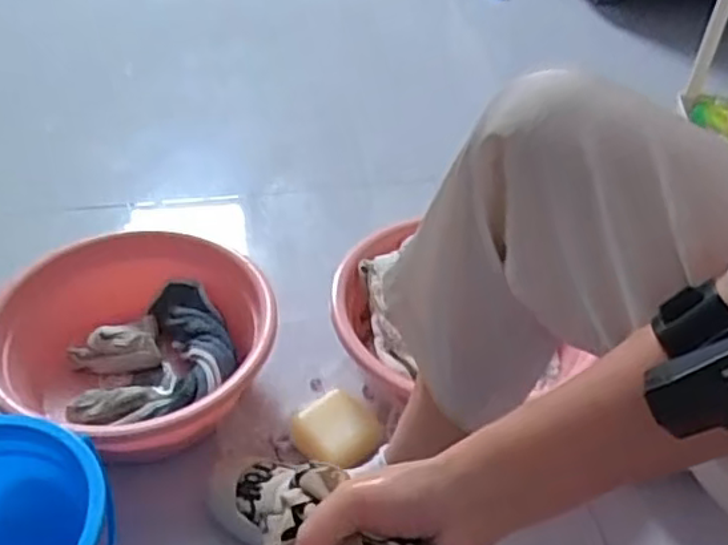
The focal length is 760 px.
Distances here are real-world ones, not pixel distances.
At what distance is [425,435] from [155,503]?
31.6 centimetres

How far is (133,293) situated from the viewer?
36.50 inches

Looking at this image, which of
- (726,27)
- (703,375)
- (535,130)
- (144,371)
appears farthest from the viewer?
(144,371)

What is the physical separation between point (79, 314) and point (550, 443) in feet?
2.232

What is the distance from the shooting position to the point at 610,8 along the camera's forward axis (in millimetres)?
1896

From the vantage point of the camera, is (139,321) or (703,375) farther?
(139,321)

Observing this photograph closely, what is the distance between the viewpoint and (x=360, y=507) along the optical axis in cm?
39.2

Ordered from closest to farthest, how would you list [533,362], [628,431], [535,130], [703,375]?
1. [703,375]
2. [628,431]
3. [535,130]
4. [533,362]

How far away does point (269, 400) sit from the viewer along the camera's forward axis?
0.870 meters

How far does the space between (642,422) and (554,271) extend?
12.0cm

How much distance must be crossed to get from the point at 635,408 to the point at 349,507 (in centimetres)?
15.2

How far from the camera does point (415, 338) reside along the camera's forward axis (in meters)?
0.616

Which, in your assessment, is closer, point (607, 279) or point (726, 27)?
point (607, 279)

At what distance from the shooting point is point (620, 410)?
38.2 cm

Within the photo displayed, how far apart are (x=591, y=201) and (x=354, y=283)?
0.470m

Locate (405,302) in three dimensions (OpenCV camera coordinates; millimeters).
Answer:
(33, 24, 609)

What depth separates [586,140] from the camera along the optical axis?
46.0cm

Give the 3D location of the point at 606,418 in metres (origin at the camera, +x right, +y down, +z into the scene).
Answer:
(0.121, 0.073, 0.384)

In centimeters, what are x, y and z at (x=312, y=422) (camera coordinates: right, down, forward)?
(-5.5, 15.7, 79.8)

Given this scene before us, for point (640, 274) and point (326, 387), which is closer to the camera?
point (640, 274)

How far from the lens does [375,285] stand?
0.853m

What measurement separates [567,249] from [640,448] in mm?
134

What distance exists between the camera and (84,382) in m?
0.872
